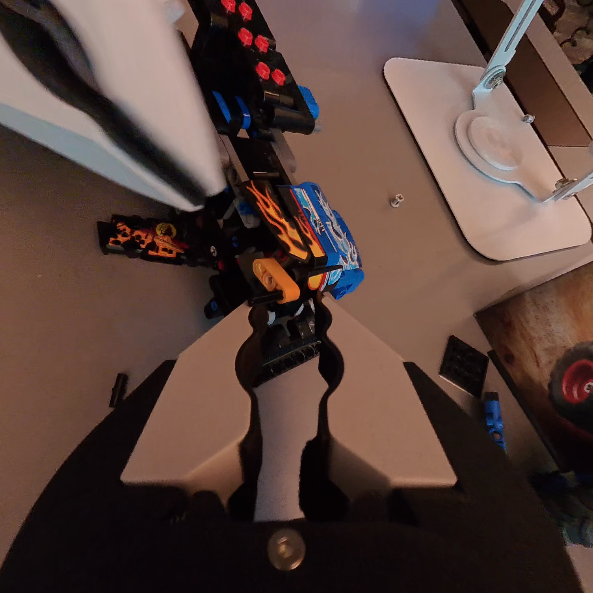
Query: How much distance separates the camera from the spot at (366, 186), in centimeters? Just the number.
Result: 26
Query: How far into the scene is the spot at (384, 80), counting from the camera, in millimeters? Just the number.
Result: 325
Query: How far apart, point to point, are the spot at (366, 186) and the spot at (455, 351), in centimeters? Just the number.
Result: 14
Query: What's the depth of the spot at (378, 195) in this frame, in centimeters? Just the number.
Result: 26
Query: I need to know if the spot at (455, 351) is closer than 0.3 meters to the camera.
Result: Yes
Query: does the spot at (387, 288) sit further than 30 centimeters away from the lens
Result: No
